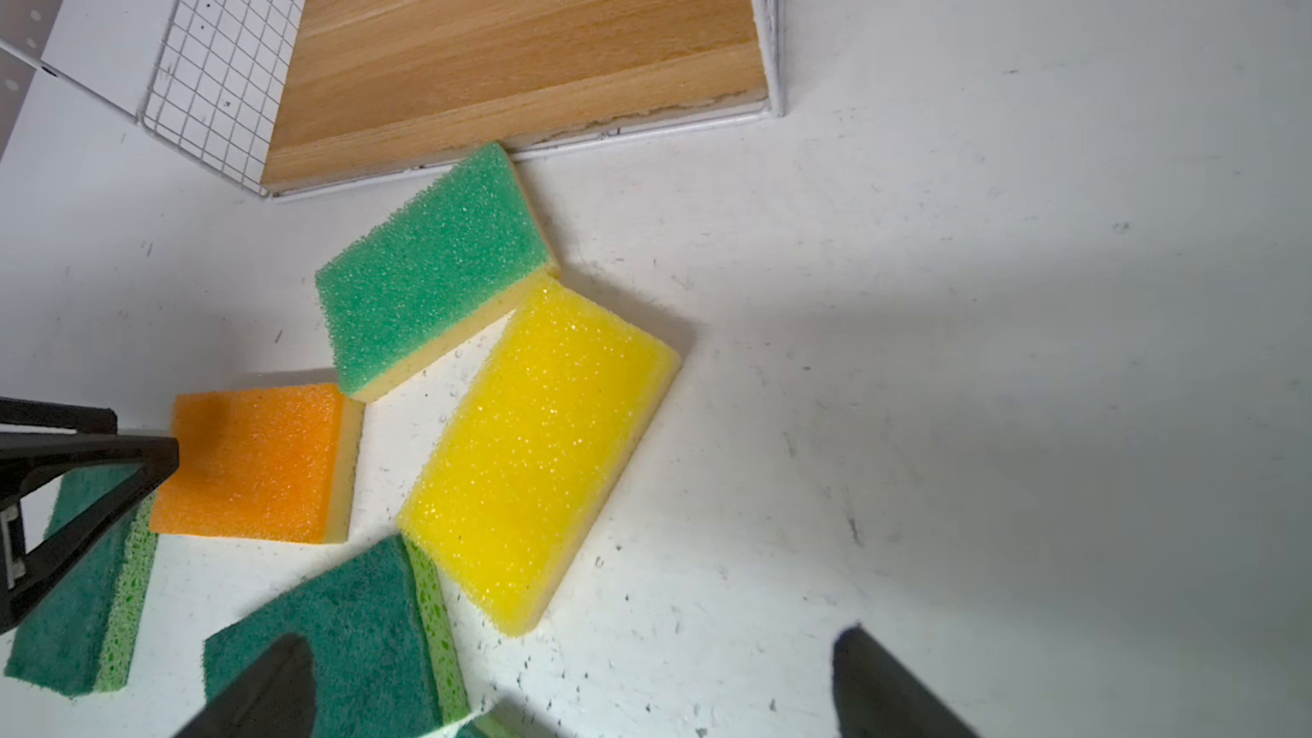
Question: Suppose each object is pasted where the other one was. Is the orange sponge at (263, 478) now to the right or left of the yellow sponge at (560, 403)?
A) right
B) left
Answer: A

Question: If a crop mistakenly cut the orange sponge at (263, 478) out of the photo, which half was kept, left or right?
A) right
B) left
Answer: A

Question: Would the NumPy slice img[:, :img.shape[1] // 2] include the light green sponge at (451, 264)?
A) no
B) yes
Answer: B

